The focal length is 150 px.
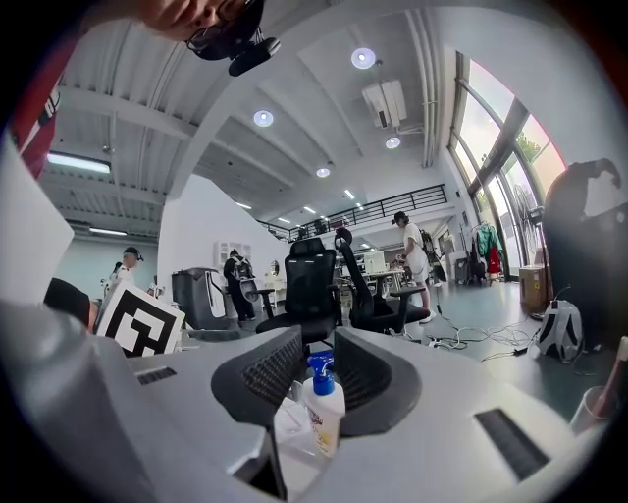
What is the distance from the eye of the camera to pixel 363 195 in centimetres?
662.1

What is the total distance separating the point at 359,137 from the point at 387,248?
5916mm

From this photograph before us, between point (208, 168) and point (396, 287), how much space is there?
26.999 feet

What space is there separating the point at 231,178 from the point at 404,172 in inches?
320.69

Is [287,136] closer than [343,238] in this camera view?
No

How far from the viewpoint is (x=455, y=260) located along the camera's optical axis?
13.551 ft

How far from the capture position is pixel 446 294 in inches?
109.84

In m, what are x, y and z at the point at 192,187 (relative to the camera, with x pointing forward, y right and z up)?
(2.849, -3.092, 1.646)

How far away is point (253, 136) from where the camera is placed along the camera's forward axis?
469.7cm

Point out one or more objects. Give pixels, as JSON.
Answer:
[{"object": "blue-topped pump bottle", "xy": [323, 407]}]

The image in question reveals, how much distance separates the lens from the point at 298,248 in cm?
146.4

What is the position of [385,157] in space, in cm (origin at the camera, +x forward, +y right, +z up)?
(576.0, 308.0, 439.1)

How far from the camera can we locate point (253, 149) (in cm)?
534.4

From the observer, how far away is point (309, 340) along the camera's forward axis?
786 mm

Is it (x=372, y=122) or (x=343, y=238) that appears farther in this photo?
(x=372, y=122)

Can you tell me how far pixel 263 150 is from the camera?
551.3cm

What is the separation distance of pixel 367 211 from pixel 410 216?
193.3 cm

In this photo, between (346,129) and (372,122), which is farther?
(346,129)
